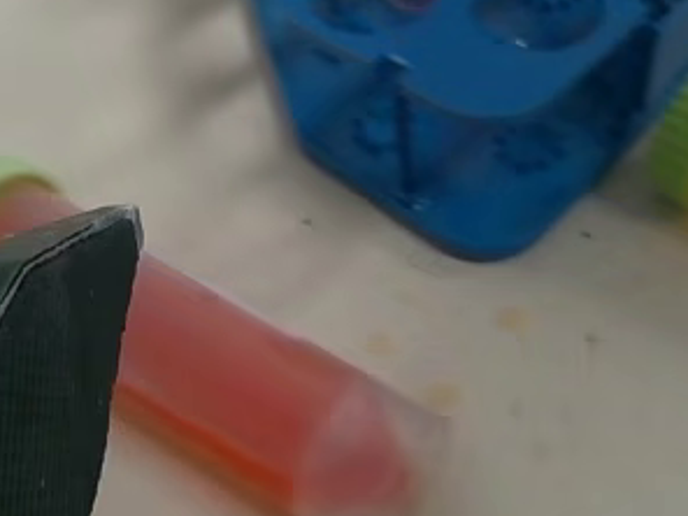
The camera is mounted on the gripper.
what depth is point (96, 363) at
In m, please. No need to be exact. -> Relative to the camera, point (96, 363) sits at a depth of 0.09 m.
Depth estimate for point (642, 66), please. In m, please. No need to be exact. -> The camera's distance to point (642, 66) comes out to 0.20 m.
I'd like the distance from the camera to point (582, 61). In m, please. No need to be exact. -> The distance from the camera to point (582, 61) is 0.18 m.
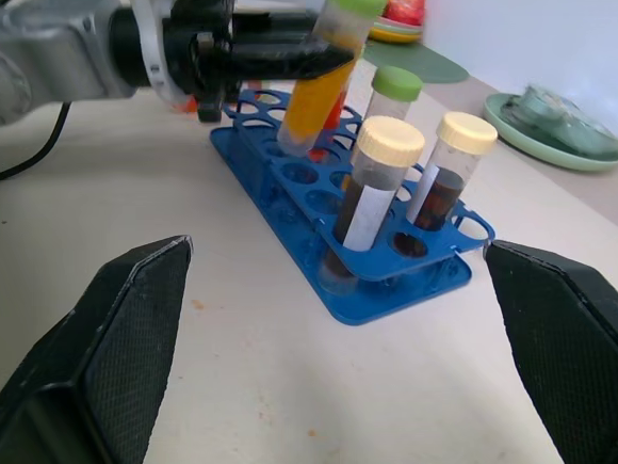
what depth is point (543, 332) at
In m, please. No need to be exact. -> Relative to the camera, point (543, 332) sits at a depth of 0.08 m.
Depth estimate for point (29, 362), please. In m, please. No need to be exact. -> The camera's distance to point (29, 362) comes out to 0.06 m.
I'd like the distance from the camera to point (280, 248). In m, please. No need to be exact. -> The distance from the camera to point (280, 248) is 0.30 m.
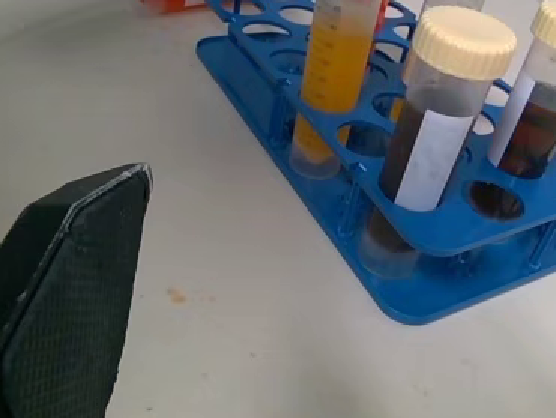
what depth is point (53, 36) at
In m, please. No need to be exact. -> Relative to the camera, point (53, 36) sits at a depth of 0.37 m.
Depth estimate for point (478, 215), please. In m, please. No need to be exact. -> The camera's distance to point (478, 215) comes out to 0.24 m.
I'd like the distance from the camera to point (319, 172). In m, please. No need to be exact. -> The distance from the camera to point (319, 172) is 0.29 m.
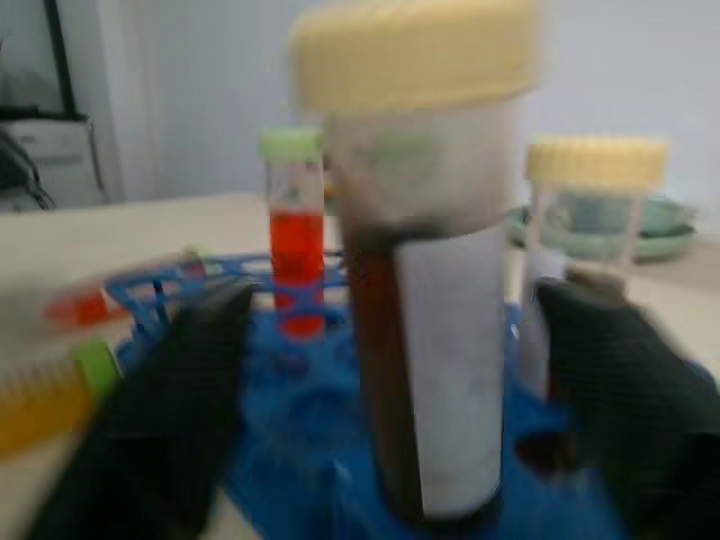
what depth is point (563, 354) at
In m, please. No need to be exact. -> Relative to the camera, point (563, 354) sits at a depth of 0.09 m.
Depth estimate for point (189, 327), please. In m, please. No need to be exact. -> The camera's distance to point (189, 327) comes out to 0.07 m.
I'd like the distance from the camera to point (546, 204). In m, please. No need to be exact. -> The distance from the camera to point (546, 204) is 0.13 m.
